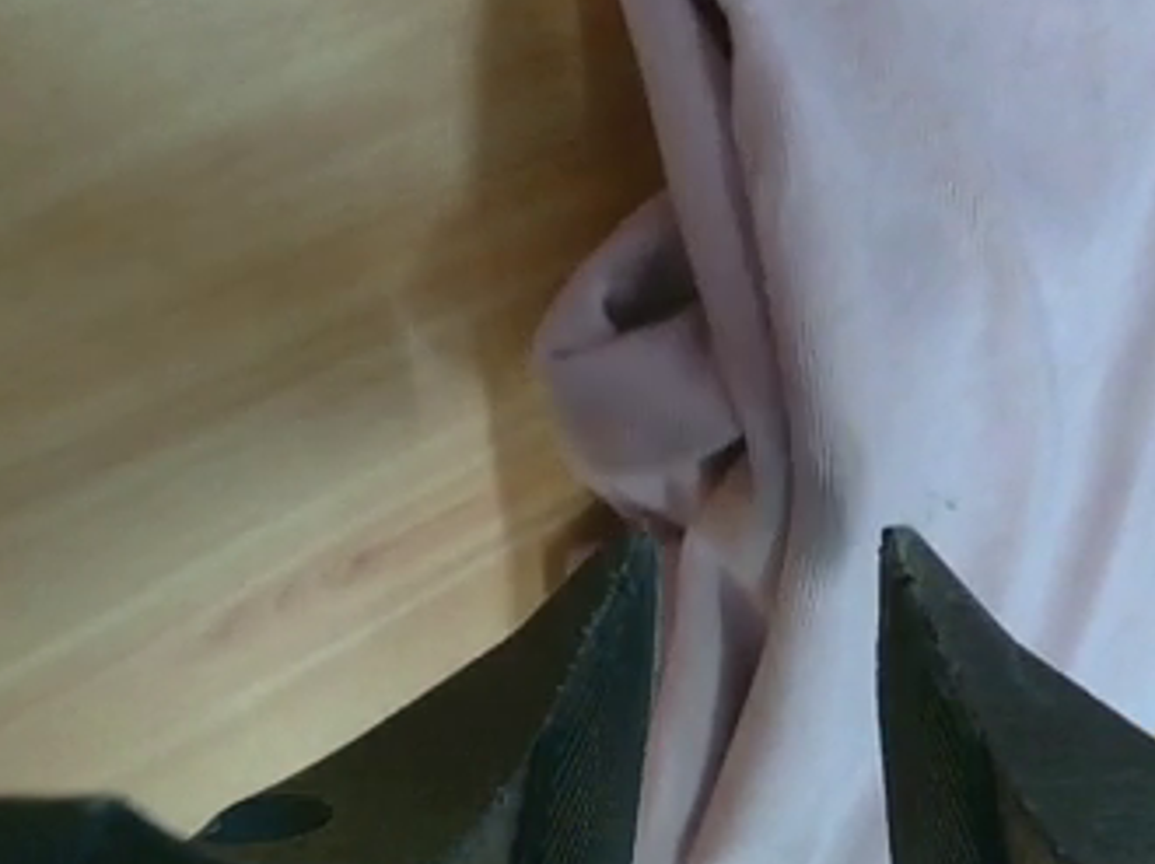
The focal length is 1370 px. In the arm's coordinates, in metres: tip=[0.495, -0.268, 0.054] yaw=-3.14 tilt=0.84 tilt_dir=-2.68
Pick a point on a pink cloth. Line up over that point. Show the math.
Pink cloth: at (1104, 134)
Where the gripper would land: (631, 478)
Error right in the image ≈ 0.078 m
Error up in the image ≈ 0.026 m
Image right, in the arm's axes = (cos(yaw), sin(yaw)) = (cos(-3.14), sin(-3.14)) = (-1.000, -0.002)
Image up, in the arm's axes = (-sin(yaw), cos(yaw)) = (0.002, -1.000)
Move = error right * image right + error up * image up = 0.078 * (-1.000, -0.002) + 0.026 * (0.002, -1.000) = (-0.078, -0.026) m
New position = tip + move = (0.495, -0.268) + (-0.078, -0.026) = (0.417, -0.294) m
Length of the move = sqrt((-0.078)^2 + (-0.026)^2) = 0.082 m
Lined up before the move (within 0.02 m)? 0.082 >= 0.02, so no
